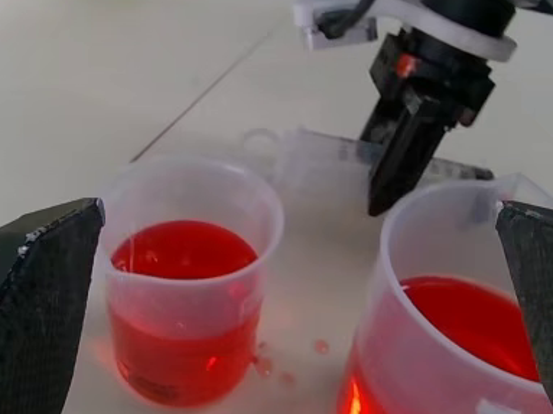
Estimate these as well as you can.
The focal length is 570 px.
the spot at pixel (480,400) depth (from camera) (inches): 6.4
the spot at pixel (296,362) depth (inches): 10.7
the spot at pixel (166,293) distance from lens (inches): 8.0
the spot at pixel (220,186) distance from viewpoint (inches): 9.9
